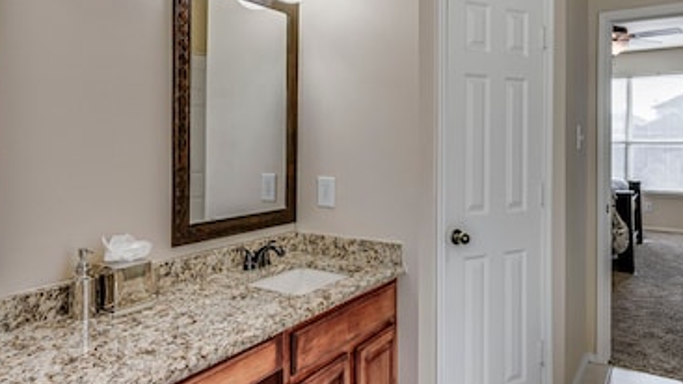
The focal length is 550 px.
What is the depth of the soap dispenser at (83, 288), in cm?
154.2
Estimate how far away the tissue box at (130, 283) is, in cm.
166.4
